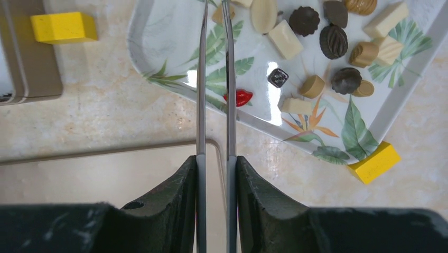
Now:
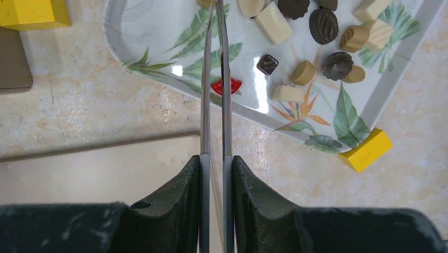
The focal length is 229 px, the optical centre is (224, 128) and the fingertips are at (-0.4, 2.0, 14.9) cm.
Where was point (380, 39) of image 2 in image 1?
[390, 55]
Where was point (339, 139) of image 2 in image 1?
[347, 151]
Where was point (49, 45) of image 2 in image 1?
[78, 57]
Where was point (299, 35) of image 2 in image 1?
[310, 51]
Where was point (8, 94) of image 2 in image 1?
[41, 100]
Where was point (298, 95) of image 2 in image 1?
[306, 108]
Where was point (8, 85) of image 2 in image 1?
[40, 93]
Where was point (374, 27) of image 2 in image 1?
[383, 44]
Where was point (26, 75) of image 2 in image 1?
[57, 84]
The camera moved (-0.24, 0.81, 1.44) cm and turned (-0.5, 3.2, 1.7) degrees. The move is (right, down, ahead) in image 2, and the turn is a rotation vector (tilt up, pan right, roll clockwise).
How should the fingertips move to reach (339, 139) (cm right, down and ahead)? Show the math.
Match in image 1: (347, 151)
Lens distortion: small
Corrected for the turn = (347, 151) rotated by (0.5, -3.2, -1.7) degrees = (331, 145)
Shift in x = 331 − 339 = -8 px, too small to triangulate
Estimated depth ≈ 27.3 cm
Right of the camera ≈ 13.9 cm
Down from the camera ≈ 1.4 cm
Offset = (right, down, depth) − fingertips = (13.9, 1.4, 27.3) − (-0.4, 2.0, 14.9) = (14.3, -0.6, 12.4) cm
Would closing now pinch that exact spot? no
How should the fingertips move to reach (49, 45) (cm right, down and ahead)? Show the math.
Match in image 1: (78, 57)
Lens distortion: small
Corrected for the turn = (78, 57) rotated by (0.5, -3.2, -1.7) degrees = (57, 57)
Shift in y = 57 − 45 = 12 px
Pixels from centre = 57 − 128 = -71 px
Depth = (focal length × move down − pixels from centre × move ahead) / shift = (229 × 0.81 − (-71) × 1.44) / 12 = (185.49 − (-102.24)) / 12 = 287.73 / 12 = 24.0 cm
Right of the camera ≈ -18.6 cm
Down from the camera ≈ -8.7 cm
Offset = (right, down, depth) − fingertips = (-18.6, -8.7, 24.0) − (-0.4, 2.0, 14.9) = (-18.2, -10.7, 9.1) cm
Would closing now pinch that exact spot? no
